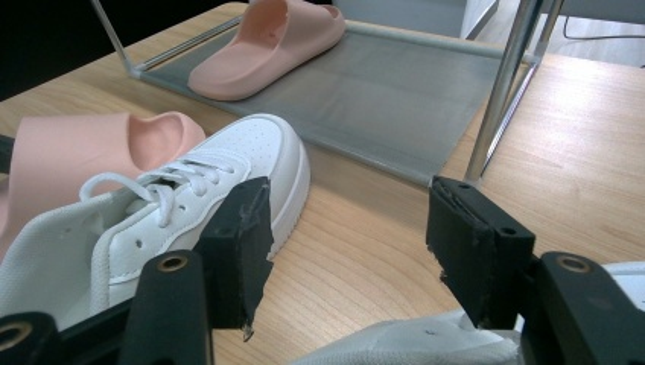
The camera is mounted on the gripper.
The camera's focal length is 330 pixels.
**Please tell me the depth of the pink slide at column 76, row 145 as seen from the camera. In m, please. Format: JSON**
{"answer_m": 0.250}

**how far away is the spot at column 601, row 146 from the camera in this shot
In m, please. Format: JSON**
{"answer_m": 0.292}

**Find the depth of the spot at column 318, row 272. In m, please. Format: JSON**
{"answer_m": 0.232}

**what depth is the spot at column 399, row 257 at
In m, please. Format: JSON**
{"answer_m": 0.234}

